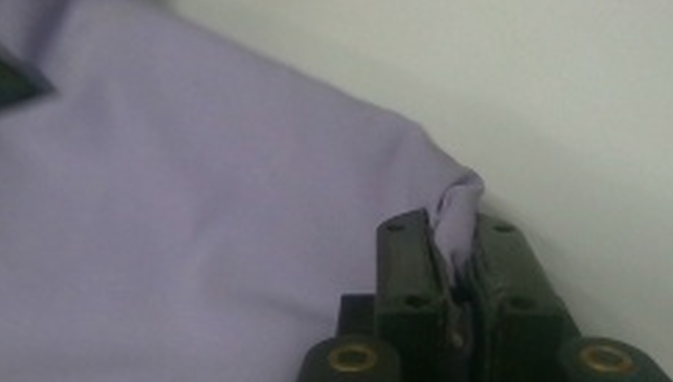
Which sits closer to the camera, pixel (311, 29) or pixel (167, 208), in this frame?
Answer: pixel (167, 208)
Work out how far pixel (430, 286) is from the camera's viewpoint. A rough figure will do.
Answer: 8 centimetres
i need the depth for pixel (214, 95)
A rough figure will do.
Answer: 16 centimetres
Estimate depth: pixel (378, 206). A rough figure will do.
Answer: 12 centimetres
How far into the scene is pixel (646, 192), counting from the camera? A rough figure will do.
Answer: 13 centimetres
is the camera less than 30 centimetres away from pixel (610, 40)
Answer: yes
